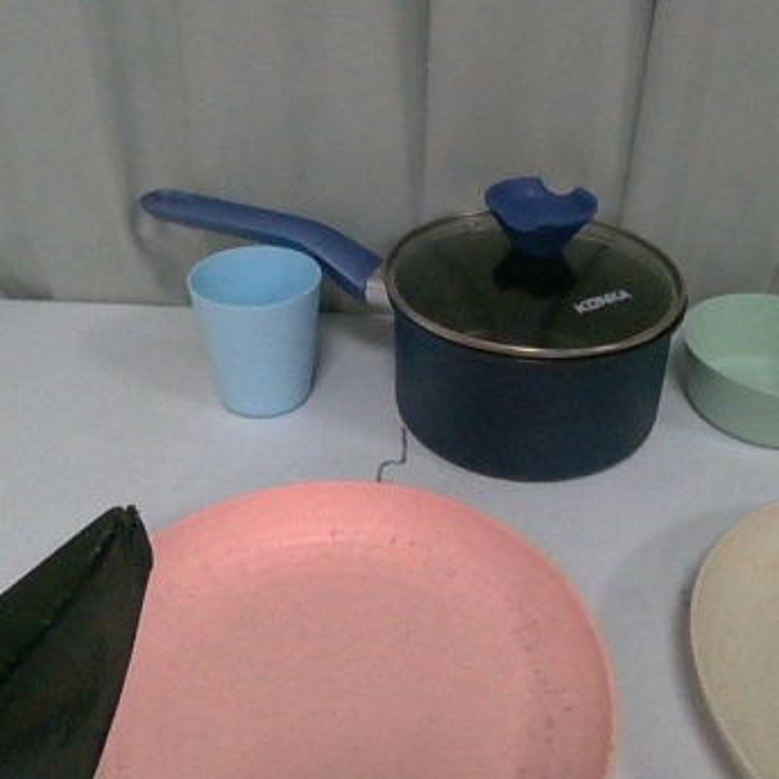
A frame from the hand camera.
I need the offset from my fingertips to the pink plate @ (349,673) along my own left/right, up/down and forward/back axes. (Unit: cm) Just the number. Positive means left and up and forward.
(3.7, -25.5, 18.4)
